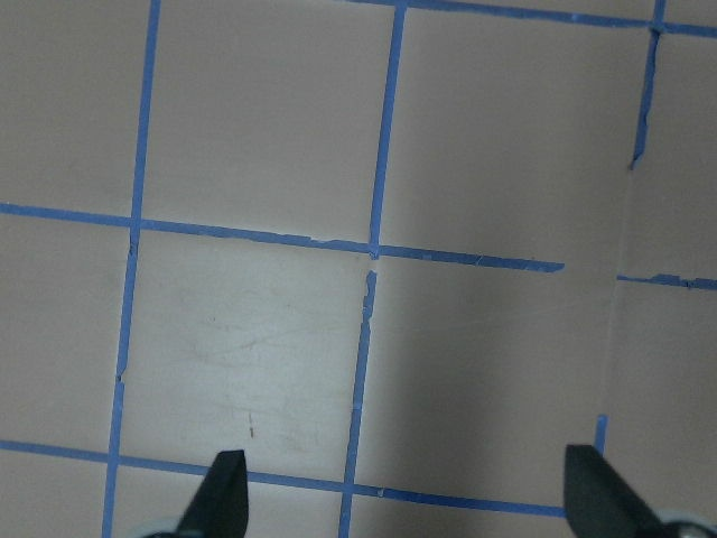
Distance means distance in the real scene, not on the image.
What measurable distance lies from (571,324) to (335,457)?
0.878ft

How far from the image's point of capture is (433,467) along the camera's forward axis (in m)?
0.516

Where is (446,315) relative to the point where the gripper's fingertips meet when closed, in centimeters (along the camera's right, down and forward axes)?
(7.1, -1.4, 35.0)

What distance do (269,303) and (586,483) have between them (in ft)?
1.360

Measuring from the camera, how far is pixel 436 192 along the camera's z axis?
0.507 metres

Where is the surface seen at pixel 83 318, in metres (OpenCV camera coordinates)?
(-0.281, 0.048, 0.524)

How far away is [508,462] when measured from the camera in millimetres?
513

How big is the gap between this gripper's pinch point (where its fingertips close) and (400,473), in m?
0.386

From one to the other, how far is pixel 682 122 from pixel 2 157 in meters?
0.670

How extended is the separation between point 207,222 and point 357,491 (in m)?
0.307

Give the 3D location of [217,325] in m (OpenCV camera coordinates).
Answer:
(-0.144, 0.054, 0.519)

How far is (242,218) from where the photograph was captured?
1.689 ft

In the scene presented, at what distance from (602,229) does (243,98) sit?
372 mm

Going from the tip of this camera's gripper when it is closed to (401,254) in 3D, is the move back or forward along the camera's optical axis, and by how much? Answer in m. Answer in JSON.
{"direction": "forward", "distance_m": 0.350}

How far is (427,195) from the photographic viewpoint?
1.666ft

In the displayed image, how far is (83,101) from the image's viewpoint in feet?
1.695

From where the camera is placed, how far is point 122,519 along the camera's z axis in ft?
1.736

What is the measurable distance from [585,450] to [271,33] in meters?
0.486

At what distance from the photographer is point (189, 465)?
525 mm

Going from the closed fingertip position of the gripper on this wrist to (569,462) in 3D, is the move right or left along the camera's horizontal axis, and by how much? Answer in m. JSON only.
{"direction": "right", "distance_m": 0.044}

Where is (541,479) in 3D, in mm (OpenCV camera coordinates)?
(177, 205, 512)

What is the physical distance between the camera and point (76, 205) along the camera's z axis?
20.49 inches
